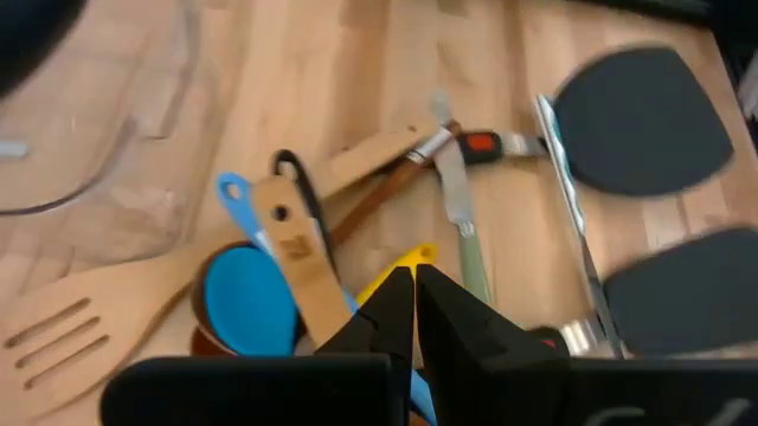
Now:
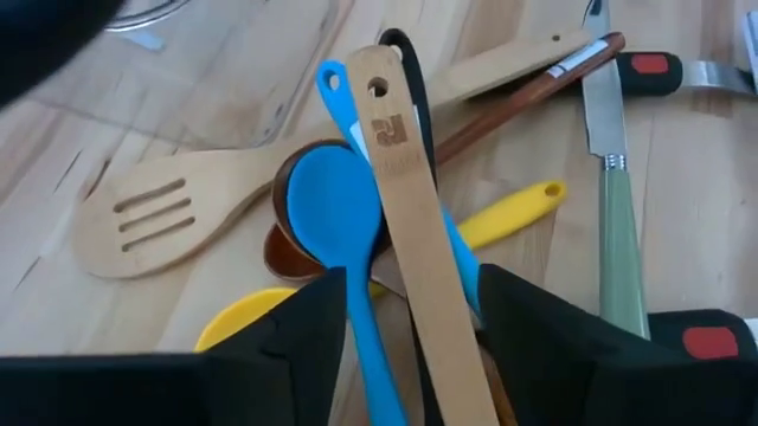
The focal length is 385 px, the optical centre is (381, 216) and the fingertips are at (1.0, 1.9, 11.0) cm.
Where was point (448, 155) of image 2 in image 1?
[341, 238]
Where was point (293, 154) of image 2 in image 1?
[205, 260]
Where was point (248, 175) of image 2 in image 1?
[160, 284]
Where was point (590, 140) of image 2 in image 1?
[447, 211]
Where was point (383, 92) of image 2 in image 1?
[285, 215]
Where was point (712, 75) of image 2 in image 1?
[522, 145]
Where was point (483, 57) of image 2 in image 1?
[356, 150]
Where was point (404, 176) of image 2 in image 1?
[313, 283]
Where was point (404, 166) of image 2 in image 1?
[312, 275]
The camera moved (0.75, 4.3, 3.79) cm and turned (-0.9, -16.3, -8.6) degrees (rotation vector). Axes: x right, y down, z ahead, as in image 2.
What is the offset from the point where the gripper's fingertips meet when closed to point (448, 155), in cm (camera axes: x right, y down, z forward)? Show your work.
Same point in image 1: (341, 238)
Lens distortion: small
With the camera's turn undone = (341, 238) rotated by (0.9, 16.3, 8.6) degrees = (449, 234)
Shift in y = 234 − 155 = 79 px
Pixels from centre = 234 − 216 = 18 px
Depth = (focal length × move down − pixels from centre × move ahead) ÷ shift = (385 × 4.3 − 18 × 3.79) ÷ 79 = (1655.5 − 68.22) ÷ 79 = 1587.28 ÷ 79 = 20.1 cm
Right of the camera = (x − centre x) × depth ÷ focal length = (448 − 381) × 20.1 ÷ 385 = 3.5 cm
Down from the camera = (y − centre y) × depth ÷ focal length = (155 − 216) × 20.1 ÷ 385 = -3.2 cm
Offset = (right, down, depth) − fingertips = (3.5, -3.2, 20.1) − (1.0, 1.9, 11.0) = (2.5, -5.1, 9.1) cm
Between the fingers? no
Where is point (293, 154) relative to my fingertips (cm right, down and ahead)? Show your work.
Same point in image 1: (205, 260)
Lens distortion: small
With the camera's turn undone = (205, 260) rotated by (0.9, 16.3, 8.6) degrees = (321, 234)
Shift in y = 234 − 154 = 80 px
Pixels from centre = 234 − 216 = 18 px
Depth = (focal length × move down − pixels from centre × move ahead) ÷ shift = (385 × 4.3 − 18 × 3.79) ÷ 80 = (1655.5 − 68.22) ÷ 80 = 1587.28 ÷ 80 = 19.8 cm
Right of the camera = (x − centre x) × depth ÷ focal length = (293 − 381) × 19.8 ÷ 385 = -4.5 cm
Down from the camera = (y − centre y) × depth ÷ focal length = (154 − 216) × 19.8 ÷ 385 = -3.2 cm
Offset = (right, down, depth) − fingertips = (-4.5, -3.2, 19.8) − (1.0, 1.9, 11.0) = (-5.5, -5.1, 8.8) cm
Between the fingers? no
